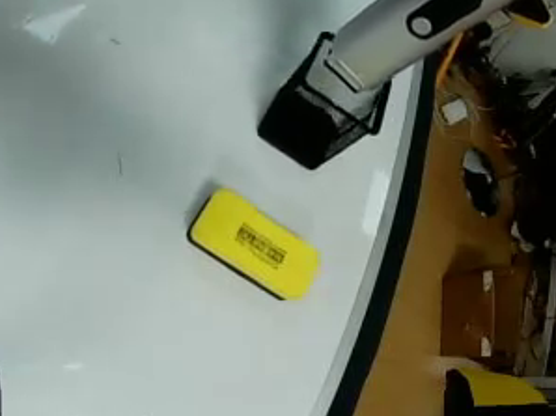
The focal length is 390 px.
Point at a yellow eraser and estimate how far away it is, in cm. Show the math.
Pixel: (232, 228)
Opposite edges: (202, 209), (310, 282)
Apparent span = √((310 - 202)² + (282 - 209)²) = 130 px
Physical span ≈ 11.1 cm
Depth = focal length · physical span / apparent span = 390 · 11.1 / 130 = 33.3 cm
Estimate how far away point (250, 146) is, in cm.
36.9
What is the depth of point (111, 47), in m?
0.344
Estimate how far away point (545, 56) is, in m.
1.837
